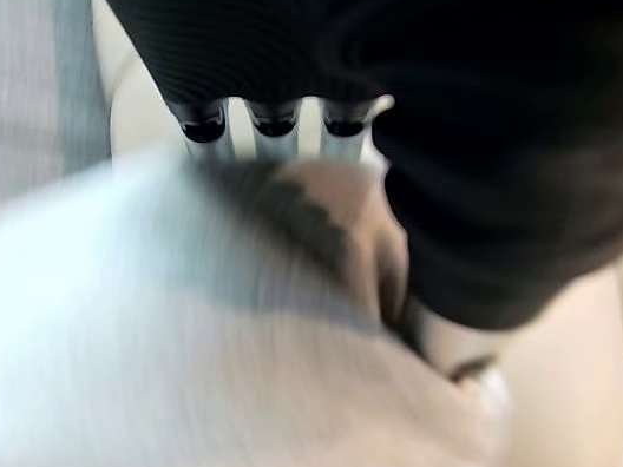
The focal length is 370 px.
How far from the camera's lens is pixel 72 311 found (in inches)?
3.72

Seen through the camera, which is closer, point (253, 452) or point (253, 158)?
point (253, 452)

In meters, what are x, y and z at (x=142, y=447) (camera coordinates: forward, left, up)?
(0.077, 0.036, -0.046)

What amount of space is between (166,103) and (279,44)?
0.041 m

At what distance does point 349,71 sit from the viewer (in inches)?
2.64

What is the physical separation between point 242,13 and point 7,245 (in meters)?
0.094

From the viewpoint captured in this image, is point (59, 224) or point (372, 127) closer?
point (372, 127)

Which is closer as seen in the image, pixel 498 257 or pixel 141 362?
pixel 498 257

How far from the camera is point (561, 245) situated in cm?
5.8

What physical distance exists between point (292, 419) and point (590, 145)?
75 millimetres

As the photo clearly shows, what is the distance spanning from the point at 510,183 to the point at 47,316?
0.350 ft

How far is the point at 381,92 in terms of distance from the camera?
6.9 cm

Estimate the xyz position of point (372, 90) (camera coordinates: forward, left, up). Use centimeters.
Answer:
(7.7, -1.2, 2.9)

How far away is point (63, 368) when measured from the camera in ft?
0.285

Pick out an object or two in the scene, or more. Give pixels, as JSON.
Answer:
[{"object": "cushion", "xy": [188, 366]}]

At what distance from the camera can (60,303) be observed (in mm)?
96

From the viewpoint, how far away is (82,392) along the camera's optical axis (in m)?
0.083

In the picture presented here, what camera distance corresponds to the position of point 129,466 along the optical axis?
76 mm
